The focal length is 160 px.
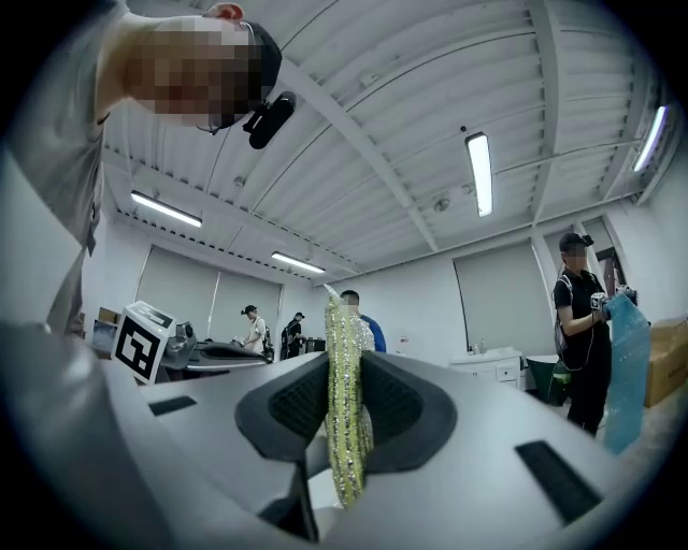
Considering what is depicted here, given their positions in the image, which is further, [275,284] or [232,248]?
[275,284]

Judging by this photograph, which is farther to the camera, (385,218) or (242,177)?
(385,218)

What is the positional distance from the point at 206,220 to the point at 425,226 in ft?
11.909

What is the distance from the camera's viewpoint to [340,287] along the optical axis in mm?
4533

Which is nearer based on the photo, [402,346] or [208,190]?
[208,190]

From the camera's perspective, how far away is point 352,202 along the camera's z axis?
2.075m

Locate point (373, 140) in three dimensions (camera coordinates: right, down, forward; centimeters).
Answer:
(24.1, -126.6, 128.3)

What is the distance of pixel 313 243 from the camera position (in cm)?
304.8

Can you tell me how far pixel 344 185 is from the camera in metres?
1.802

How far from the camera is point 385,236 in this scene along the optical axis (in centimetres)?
283.1

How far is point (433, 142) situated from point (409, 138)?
262 mm

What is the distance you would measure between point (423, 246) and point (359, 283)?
1.799 m

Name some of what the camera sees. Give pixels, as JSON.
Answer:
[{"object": "scrubber", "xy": [346, 429]}]

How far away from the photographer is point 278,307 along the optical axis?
4376 mm

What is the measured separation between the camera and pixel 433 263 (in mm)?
3082

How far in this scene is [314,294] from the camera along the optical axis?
202.32 inches

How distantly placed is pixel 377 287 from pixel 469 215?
7.798ft

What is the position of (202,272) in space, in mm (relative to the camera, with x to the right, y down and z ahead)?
(-3499, -30, 3160)
